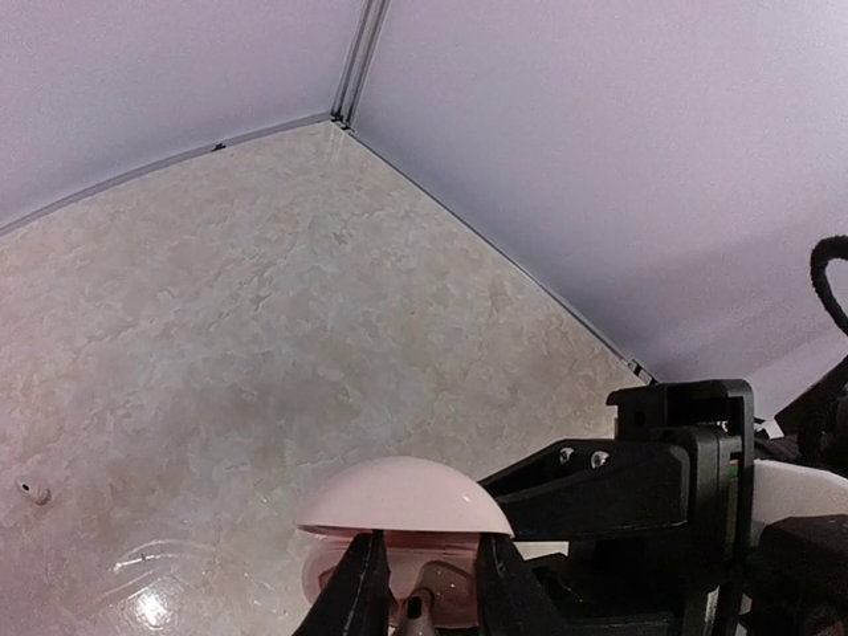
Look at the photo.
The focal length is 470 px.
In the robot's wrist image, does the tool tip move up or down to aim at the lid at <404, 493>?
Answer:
up
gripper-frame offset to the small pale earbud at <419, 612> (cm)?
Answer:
left by 0.3 cm, down by 1.2 cm, back by 1.0 cm
